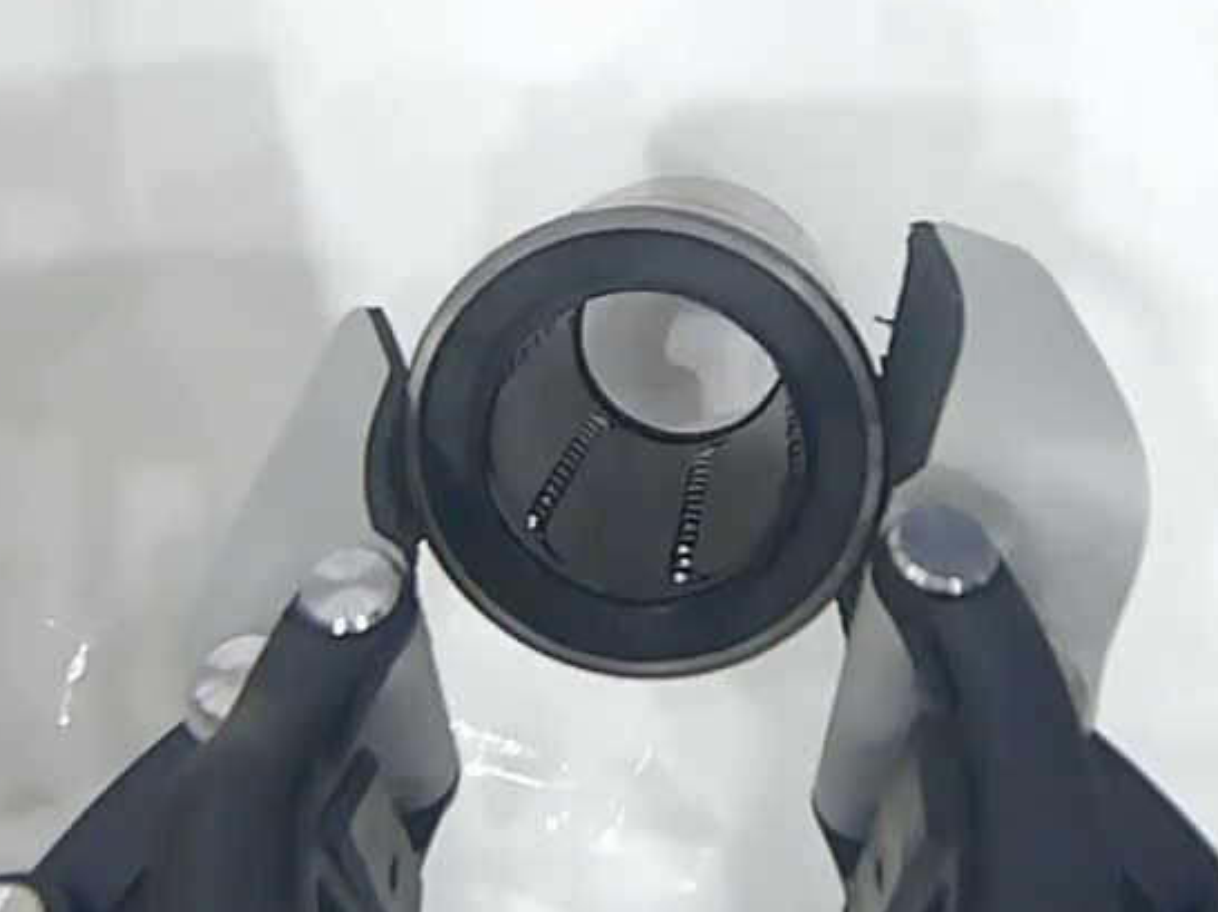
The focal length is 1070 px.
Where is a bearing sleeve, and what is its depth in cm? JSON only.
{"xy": [625, 547], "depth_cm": 12.7}
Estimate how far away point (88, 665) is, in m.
0.22
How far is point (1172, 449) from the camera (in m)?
0.18
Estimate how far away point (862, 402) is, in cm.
10.6
